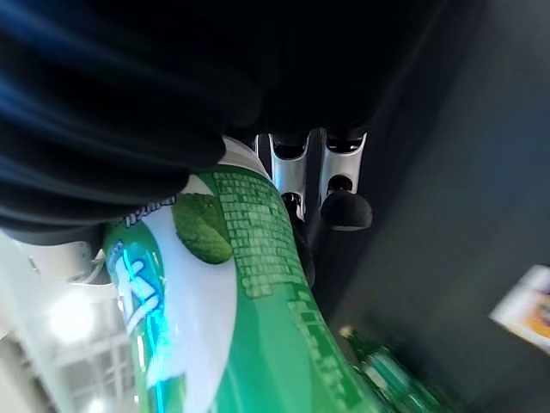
the spot at (447,302) observed depth ... 0.472 meters
straight-line distance the spot at (496,220) to the spot at (114,127) ... 0.511 meters
extra camera distance the spot at (480,165) compared to the spot at (419,17) ... 0.344 meters
